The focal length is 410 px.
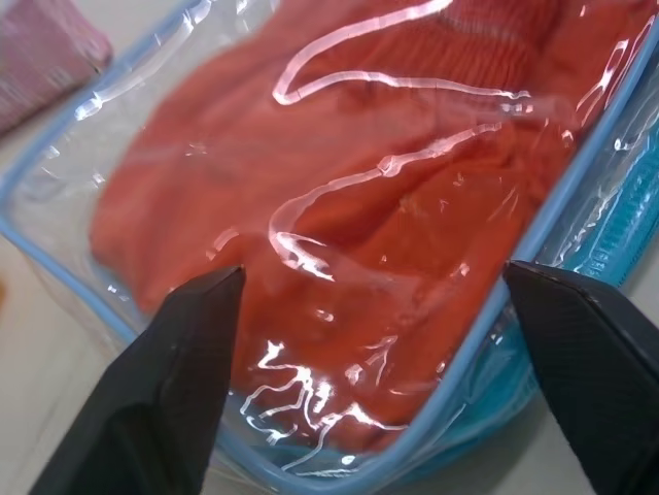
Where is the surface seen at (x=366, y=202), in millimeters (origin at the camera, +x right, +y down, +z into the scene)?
(10, -13, 112)

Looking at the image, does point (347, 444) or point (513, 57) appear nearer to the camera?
point (347, 444)

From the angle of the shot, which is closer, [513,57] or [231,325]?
[231,325]

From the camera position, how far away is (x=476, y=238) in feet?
0.338

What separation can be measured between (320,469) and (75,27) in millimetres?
381

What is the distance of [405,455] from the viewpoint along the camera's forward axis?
0.263 feet

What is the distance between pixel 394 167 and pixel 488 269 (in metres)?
0.039

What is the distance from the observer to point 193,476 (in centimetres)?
6.7

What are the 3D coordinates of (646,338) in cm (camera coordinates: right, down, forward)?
(4.9, 1.4, 6.2)

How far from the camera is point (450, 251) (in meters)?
0.103

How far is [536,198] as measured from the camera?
0.104m

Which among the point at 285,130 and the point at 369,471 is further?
the point at 285,130

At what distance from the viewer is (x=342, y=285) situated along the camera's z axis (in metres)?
0.106

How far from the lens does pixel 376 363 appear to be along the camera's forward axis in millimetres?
93

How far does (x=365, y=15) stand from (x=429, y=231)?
9.6 centimetres

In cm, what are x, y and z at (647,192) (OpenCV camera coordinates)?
(8.0, -1.4, 10.1)

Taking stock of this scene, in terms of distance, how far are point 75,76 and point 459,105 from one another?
0.351 metres

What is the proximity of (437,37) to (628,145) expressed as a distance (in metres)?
0.068

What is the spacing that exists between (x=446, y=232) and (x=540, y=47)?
0.075 meters

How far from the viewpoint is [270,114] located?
14.3 centimetres

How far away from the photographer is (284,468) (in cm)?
8.7
